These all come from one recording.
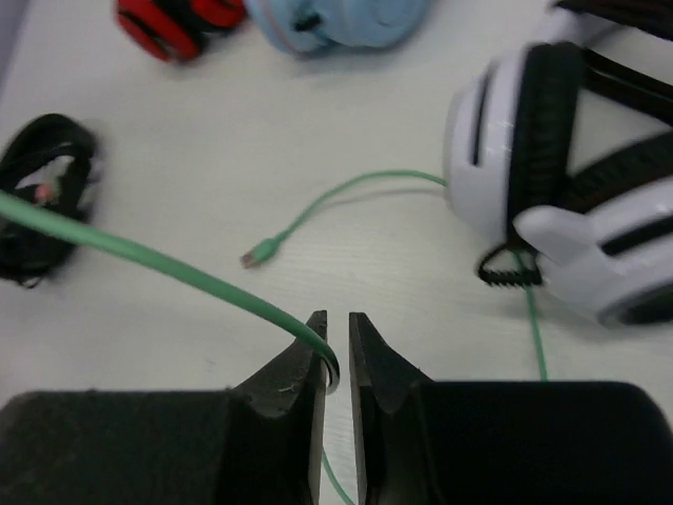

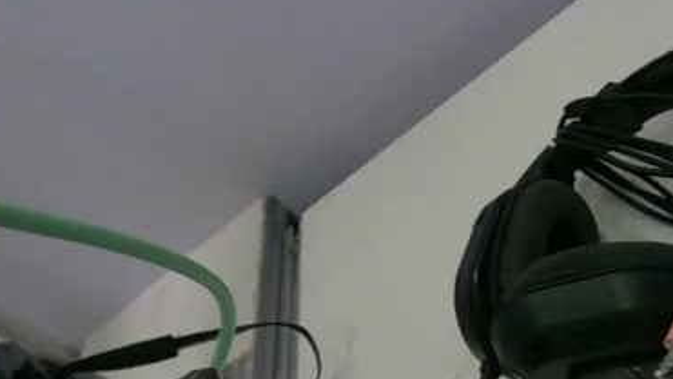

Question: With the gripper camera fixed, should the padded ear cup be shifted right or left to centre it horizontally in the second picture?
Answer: left

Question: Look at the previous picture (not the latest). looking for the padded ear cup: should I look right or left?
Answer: left

